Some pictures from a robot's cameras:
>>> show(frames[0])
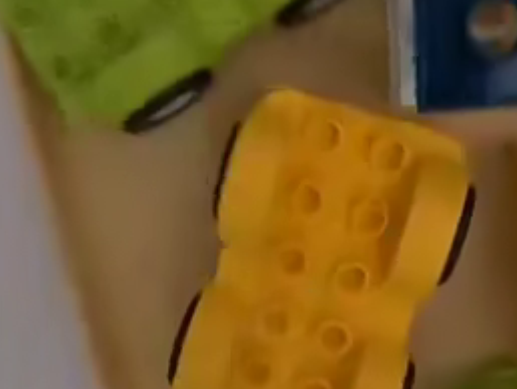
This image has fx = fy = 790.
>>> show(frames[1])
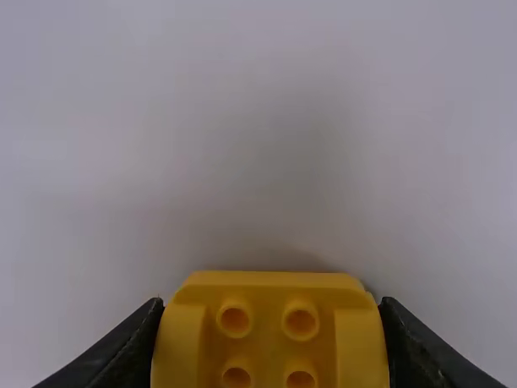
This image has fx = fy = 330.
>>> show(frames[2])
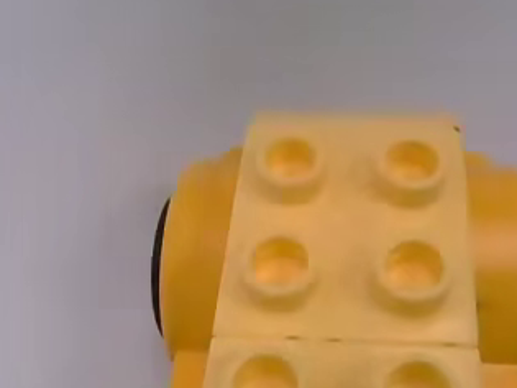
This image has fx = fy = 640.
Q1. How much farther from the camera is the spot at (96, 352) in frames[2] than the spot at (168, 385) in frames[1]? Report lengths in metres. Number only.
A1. 0.044

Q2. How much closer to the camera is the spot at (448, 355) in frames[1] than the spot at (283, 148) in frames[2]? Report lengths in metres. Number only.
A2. 0.025

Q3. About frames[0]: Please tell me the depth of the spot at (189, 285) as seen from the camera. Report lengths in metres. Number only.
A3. 0.236

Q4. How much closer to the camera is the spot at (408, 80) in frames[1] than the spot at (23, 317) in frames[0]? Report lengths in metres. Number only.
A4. 0.161

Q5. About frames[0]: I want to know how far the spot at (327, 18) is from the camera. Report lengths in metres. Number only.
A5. 0.220

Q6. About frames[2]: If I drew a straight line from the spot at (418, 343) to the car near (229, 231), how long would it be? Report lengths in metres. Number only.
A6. 0.031

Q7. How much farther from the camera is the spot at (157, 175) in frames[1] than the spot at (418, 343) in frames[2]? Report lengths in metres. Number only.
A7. 0.027

